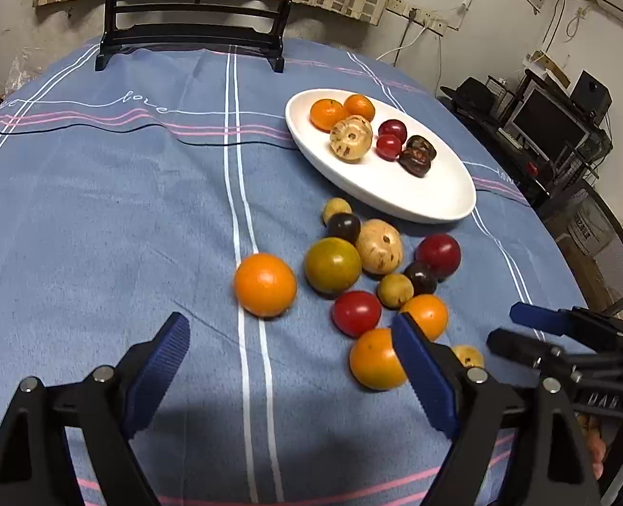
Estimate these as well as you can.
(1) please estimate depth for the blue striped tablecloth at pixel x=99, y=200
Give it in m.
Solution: 0.189 m
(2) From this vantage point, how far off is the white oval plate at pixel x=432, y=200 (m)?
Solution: 0.327 m
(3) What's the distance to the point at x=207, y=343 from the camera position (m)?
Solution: 0.161 m
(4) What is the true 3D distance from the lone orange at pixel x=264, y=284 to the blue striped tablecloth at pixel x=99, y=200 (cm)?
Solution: 15.8 cm
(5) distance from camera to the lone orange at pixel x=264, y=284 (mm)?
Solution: 165 mm
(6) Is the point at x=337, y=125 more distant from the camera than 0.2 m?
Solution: yes
